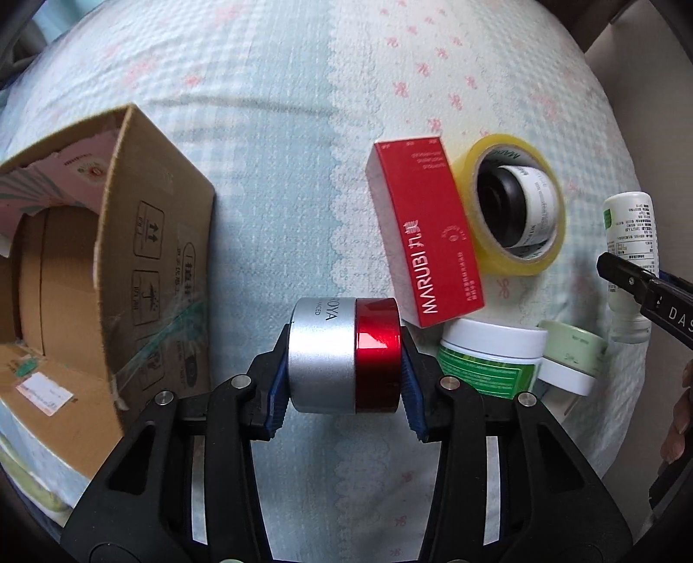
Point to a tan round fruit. No tan round fruit in view, so I can't say.
Tell me the distance from the camera to pixel (309, 113). In cm, please. Looks like 16.1cm.
Could you estimate how far pixel (203, 69) is from the camera, in cm? Around 15.3cm.
Locate the shiny red-and-silver cylindrical jar with one point. (343, 355)
